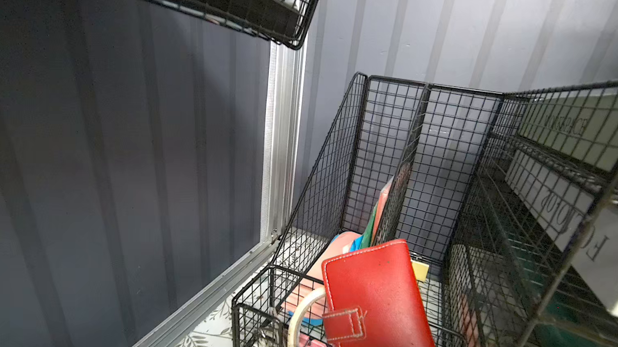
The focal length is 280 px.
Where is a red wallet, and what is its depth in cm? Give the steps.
Position in the image: (378, 332)
Edges: (330, 342), (426, 319)
Apparent size = √((426 - 330)² + (342 - 319)²) = 99 px
Real size ≈ 7.3 cm
Depth = focal length · real size / apparent size = 280 · 7.3 / 99 = 20.6 cm
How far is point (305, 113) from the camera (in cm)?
48.0
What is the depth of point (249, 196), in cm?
46.0
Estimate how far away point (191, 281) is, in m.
0.38
